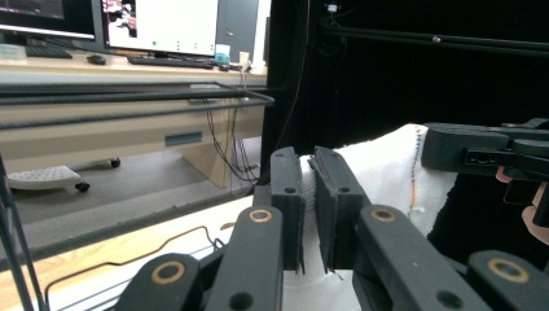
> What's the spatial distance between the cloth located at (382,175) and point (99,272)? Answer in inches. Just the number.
16.2
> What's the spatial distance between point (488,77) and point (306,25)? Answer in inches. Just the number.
30.5
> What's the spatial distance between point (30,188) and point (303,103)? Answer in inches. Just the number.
58.5
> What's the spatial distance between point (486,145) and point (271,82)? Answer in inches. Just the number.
52.1
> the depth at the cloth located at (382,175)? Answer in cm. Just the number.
15.5
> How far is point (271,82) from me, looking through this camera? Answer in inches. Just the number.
55.9
